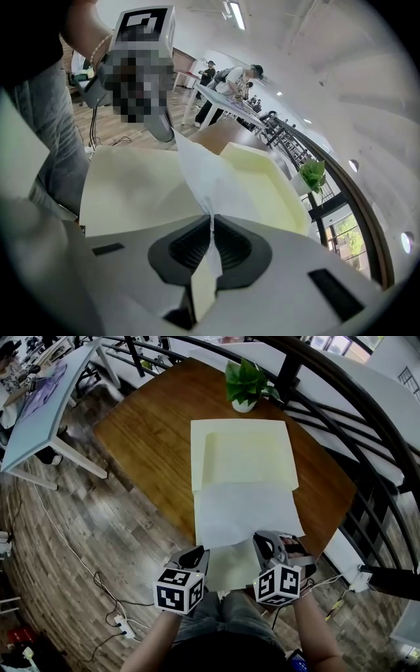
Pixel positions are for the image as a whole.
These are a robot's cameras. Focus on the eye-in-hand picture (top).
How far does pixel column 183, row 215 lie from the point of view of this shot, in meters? 0.14
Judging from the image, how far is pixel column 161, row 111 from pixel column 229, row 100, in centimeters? 151
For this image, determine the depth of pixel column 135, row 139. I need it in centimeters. 105
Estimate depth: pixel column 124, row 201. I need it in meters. 0.11
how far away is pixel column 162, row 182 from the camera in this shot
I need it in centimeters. 16
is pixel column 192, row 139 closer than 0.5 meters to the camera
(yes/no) yes
